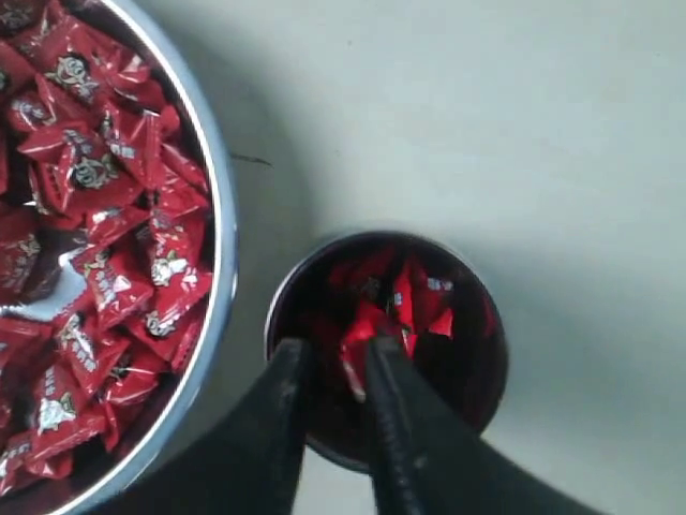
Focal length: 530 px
Q: Tell me whether the bowl at (101,476) is above or below the gripper axis in the wrist view, and how far.
A. down: 7.3cm
B. up: 7.3cm
A: A
Q: How far left/right must the TCP travel to sit in line with the bowl at (101,476)?
A. left: 8.3cm
B. right: 8.3cm
A: A
Q: Still short of the bowl at (101,476) after the jaws advance 2.7cm straight ahead?
A. Yes
B. No
A: A
